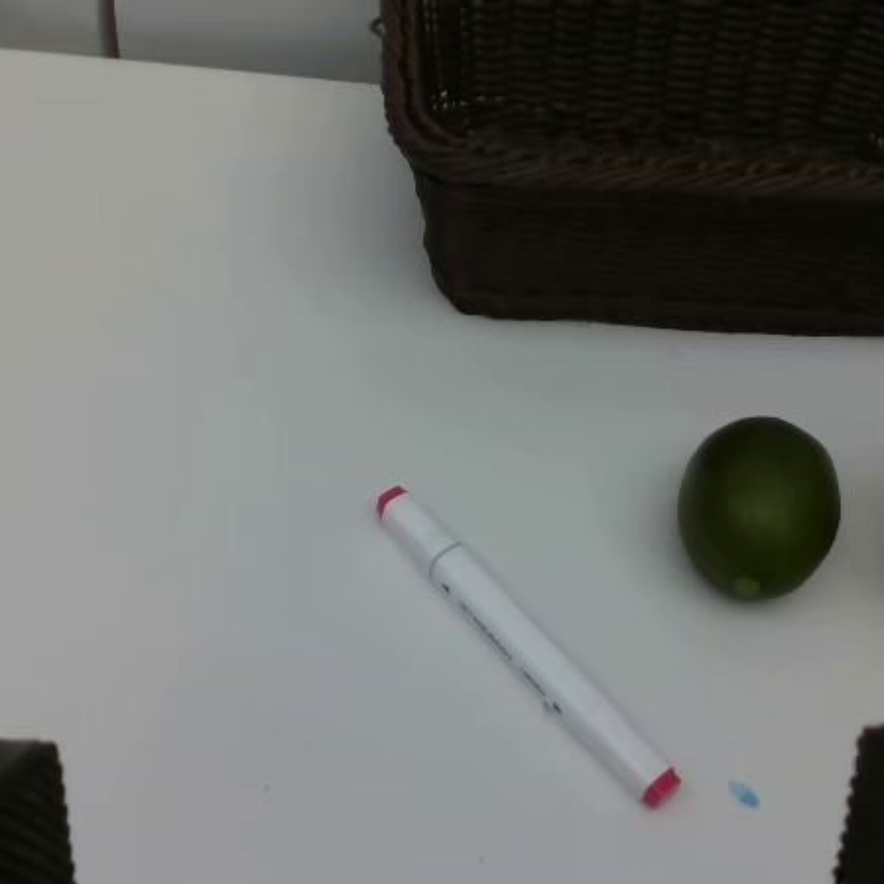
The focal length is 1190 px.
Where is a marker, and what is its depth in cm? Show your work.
Pixel: (522, 646)
Endpoints: (381, 494), (667, 798)
Apparent size = √((667 − 381)² + (798 − 494)²) = 417 px
Physical size ≈ 16.0 cm
Depth = focal length × physical size ÷ apparent size = 1190 × 16.0 ÷ 417 = 45.7 cm
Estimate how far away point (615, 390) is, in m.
0.549
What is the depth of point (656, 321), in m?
0.568
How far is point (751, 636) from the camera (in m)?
0.472
